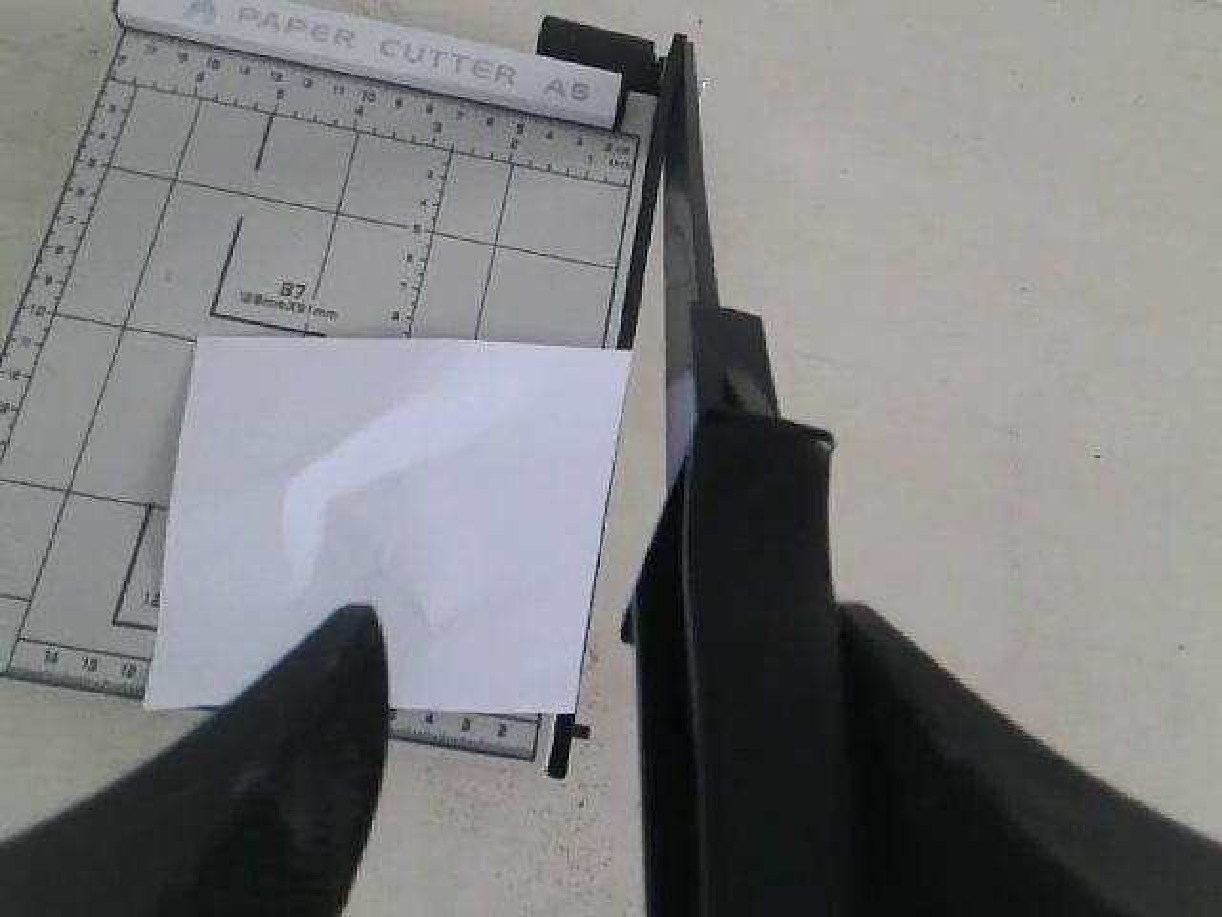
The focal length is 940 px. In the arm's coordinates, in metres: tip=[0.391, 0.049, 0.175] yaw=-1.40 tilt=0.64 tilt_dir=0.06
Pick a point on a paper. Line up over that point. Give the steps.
Paper: at (422, 478)
Going straight down, the gripper lands at: (551, 676)
Error right in the picture ≈ -0.038 m
Error up in the picture ≈ 0.054 m
Picture right, in the arm's axes = (cos(yaw), sin(yaw)) = (cos(-1.40), sin(-1.40)) = (0.170, -0.985)
Picture up, in the arm's axes = (-sin(yaw), cos(yaw)) = (0.985, 0.170)
Move = error right · picture right + error up · picture up = -0.038 · (0.170, -0.985) + 0.054 · (0.985, 0.170) = (0.047, 0.047) m
Target = tip + move = (0.391, 0.049) + (0.047, 0.047) = (0.438, 0.096) m
Length of the move = √(0.047² + 0.047²) = 0.066 m
Lined up before the move (within 0.02 m)? 0.066 ≥ 0.02, so no
